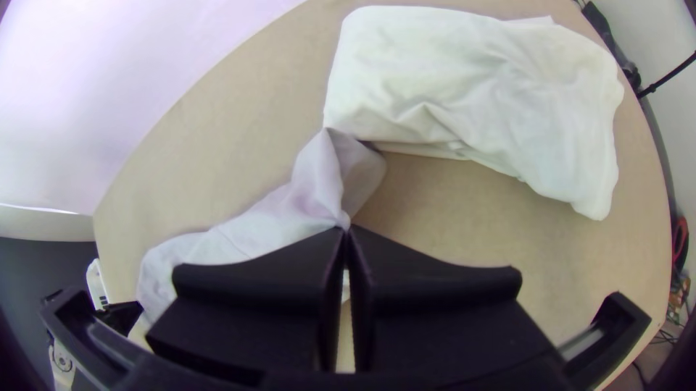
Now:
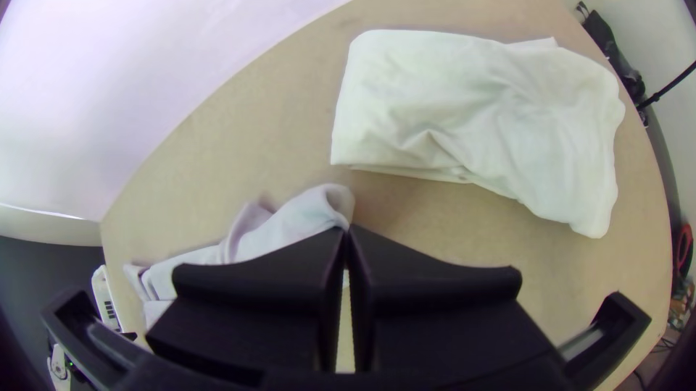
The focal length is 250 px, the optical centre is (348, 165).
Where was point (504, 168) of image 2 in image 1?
[503, 143]
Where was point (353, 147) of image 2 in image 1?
[346, 121]
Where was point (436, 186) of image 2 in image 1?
[433, 163]
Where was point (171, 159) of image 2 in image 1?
[162, 145]
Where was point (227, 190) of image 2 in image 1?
[217, 172]
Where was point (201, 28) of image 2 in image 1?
[192, 12]
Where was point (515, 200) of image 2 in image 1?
[514, 178]
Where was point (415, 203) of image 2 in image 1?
[411, 180]
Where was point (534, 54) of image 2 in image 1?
[531, 31]
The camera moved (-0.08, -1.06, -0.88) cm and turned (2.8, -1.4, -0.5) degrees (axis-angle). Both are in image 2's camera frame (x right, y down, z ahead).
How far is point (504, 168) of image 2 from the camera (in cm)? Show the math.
In image 1: (503, 143)
Lens distortion: too large to triangulate
Estimated depth ≈ 17.1 cm
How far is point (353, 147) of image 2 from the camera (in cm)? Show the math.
In image 1: (346, 121)
Lens distortion: small
Without the rotation = (346, 121) rotated by (-2.8, 1.4, 0.5) degrees = (352, 134)
Shift in y = 134 - 147 = -13 px
Pixels from centre = 134 - 165 = -31 px
Depth = (focal length × move down - pixels from centre × move ahead) / shift = (250 × (-1.06) - (-31) × (-0.88)) / (-13) = (-265 - 27.28) / (-13) = -292.28 / (-13) = 22.5 cm
